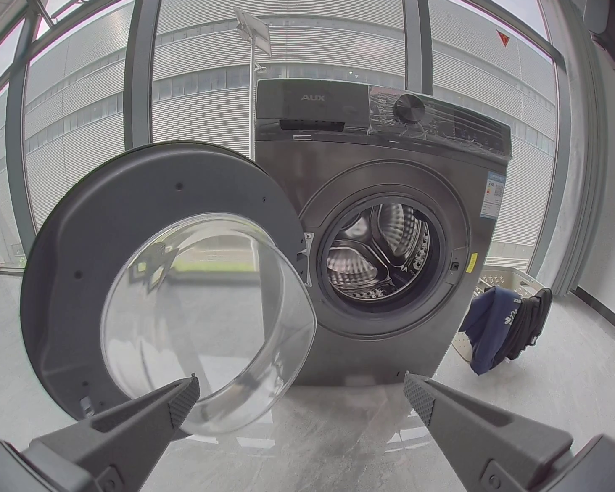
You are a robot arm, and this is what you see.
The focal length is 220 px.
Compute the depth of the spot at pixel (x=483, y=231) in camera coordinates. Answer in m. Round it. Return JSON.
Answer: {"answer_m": 0.47}
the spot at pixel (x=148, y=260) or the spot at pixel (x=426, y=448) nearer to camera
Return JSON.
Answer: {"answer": "spot at pixel (x=148, y=260)"}
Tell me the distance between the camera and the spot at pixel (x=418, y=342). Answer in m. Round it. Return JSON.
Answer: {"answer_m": 0.58}
